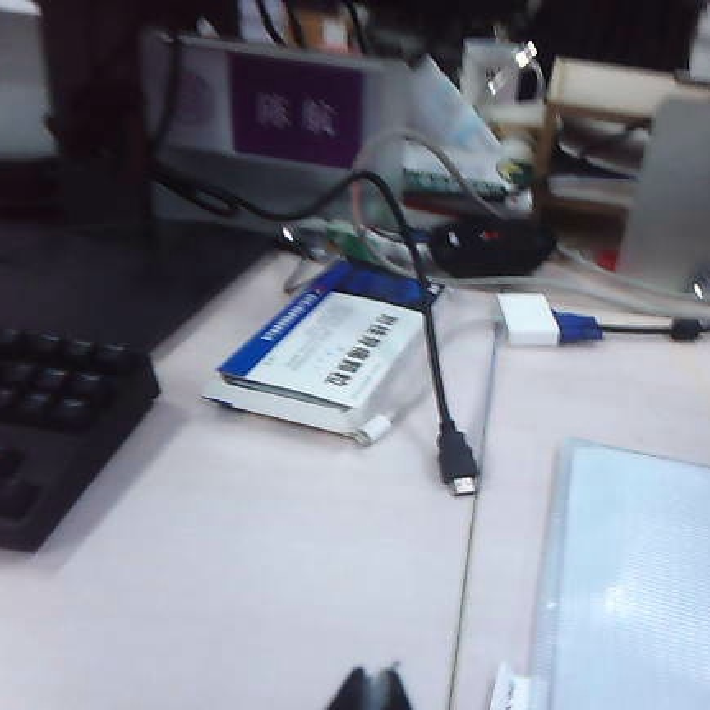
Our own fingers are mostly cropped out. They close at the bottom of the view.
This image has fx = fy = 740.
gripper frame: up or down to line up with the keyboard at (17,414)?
down
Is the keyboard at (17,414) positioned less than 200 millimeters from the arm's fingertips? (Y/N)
N
